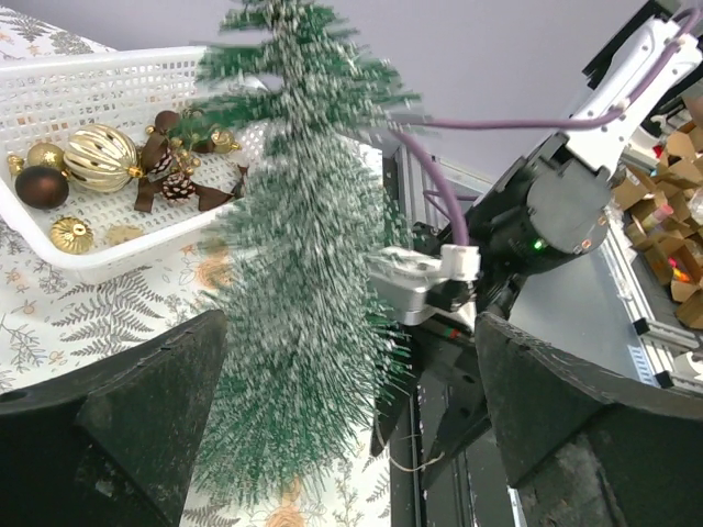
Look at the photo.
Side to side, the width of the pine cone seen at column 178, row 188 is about 3.8 centimeters.
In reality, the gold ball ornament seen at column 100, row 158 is 7.3 centimeters wide.
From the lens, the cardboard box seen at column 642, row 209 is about 287.2 centimeters away.
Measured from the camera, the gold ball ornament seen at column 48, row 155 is 47.8 centimeters away.
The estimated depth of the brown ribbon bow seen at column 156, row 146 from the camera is 51.4 centimeters.
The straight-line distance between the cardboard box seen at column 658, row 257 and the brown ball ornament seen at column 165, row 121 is 310.7 centimeters.
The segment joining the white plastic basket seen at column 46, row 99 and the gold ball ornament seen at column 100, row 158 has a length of 10.2 centimeters.
